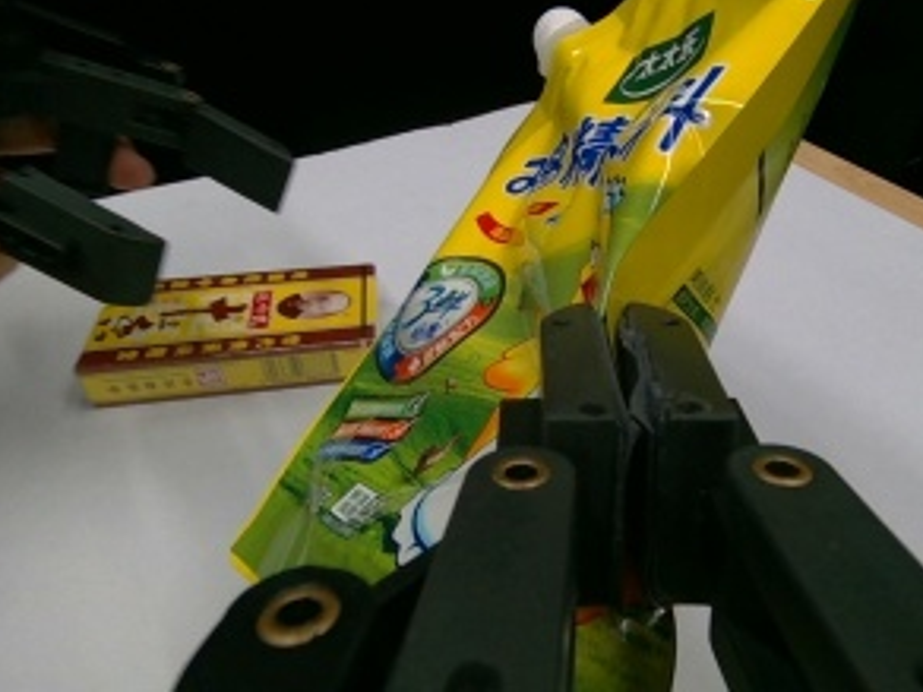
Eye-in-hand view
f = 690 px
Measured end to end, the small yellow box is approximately 11.9 cm.
